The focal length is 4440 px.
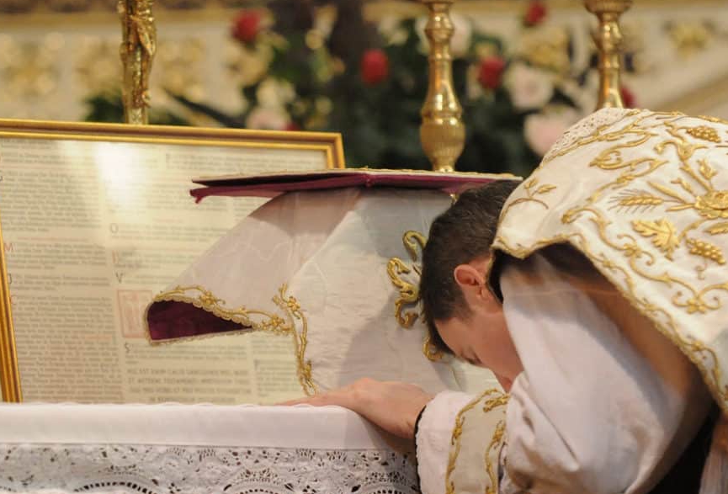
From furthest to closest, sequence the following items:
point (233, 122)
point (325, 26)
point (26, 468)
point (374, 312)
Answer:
point (325, 26) > point (233, 122) > point (374, 312) > point (26, 468)

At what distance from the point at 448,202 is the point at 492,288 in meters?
0.75

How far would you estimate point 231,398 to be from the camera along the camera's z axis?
6493 millimetres

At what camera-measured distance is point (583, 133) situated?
5938mm

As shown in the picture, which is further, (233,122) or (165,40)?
(165,40)

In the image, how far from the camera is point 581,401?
17.3ft

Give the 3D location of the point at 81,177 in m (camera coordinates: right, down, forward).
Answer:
(-0.42, -0.10, 6.55)

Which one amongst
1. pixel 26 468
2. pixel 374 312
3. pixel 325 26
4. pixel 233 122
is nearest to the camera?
pixel 26 468

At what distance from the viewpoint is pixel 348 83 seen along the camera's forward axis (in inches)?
377

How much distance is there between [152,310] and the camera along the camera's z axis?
6.19 meters

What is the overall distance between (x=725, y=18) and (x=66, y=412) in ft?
28.0

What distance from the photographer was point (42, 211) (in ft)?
21.0

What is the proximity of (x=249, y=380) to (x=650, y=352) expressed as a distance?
1262mm

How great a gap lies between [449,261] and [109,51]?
24.6ft

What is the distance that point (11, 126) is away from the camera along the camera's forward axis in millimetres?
6493

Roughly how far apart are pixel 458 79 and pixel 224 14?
3.59 meters

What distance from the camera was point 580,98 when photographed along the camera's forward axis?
13402mm

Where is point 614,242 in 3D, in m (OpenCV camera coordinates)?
(0.30, -0.01, 5.40)

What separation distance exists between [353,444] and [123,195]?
110 cm

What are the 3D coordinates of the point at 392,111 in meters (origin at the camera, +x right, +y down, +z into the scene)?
(0.06, -0.28, 9.22)

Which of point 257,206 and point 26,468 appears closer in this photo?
point 26,468

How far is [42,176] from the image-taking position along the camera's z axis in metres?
6.48

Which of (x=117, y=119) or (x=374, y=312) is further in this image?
(x=117, y=119)
